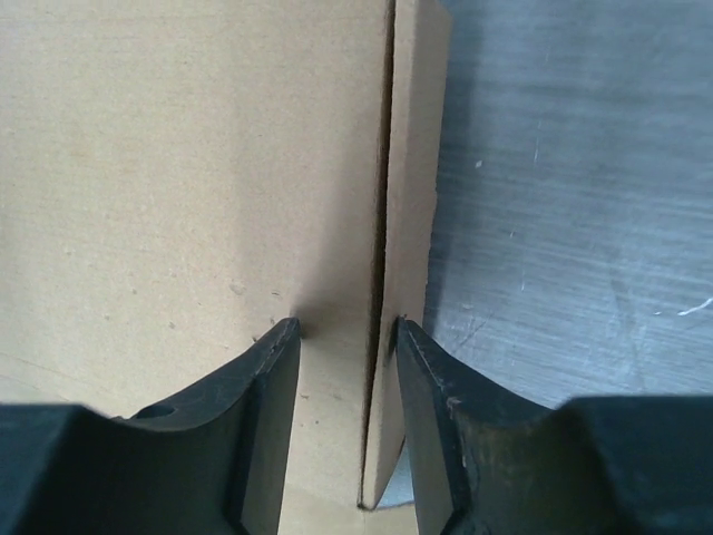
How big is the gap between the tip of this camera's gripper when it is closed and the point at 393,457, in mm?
64

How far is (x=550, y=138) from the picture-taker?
17.3 cm

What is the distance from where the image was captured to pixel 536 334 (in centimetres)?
19.4

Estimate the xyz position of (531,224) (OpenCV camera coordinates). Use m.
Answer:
(0.076, -0.020, 0.184)

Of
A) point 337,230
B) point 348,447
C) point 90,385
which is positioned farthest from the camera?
point 90,385

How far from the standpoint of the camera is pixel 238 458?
2.95 inches

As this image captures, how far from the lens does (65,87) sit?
0.530ft

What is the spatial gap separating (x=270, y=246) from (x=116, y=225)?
6.9 centimetres

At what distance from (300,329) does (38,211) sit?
12.9 cm

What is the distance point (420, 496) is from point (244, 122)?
11.6 cm

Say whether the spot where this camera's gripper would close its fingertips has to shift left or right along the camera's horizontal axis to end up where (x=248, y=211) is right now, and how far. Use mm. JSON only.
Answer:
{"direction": "left", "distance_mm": 31}

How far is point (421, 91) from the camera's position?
0.423ft

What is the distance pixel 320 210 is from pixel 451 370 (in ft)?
0.209

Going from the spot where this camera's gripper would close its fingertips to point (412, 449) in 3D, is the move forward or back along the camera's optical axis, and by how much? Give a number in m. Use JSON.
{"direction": "back", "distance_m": 0.034}

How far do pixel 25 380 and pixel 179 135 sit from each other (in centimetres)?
17.5

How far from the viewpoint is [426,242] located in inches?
6.97

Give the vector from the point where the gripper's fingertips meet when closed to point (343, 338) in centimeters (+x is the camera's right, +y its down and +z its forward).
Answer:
(0.0, 0.4, -0.6)

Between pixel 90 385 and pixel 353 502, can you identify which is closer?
pixel 353 502

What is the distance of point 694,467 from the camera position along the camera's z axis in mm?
31

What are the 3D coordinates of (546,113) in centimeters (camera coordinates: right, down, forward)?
(7.7, -6.3, 17.2)

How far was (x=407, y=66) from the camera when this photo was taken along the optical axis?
116 mm

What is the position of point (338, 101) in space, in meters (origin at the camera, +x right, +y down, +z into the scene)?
(-0.003, -0.048, 0.122)

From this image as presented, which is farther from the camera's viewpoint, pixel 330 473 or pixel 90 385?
pixel 90 385

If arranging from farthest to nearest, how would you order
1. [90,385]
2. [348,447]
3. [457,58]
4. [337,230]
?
[90,385] > [457,58] > [348,447] > [337,230]

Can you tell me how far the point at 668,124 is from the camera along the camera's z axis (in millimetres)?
158

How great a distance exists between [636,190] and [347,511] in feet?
0.541

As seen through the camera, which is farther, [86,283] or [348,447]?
[86,283]
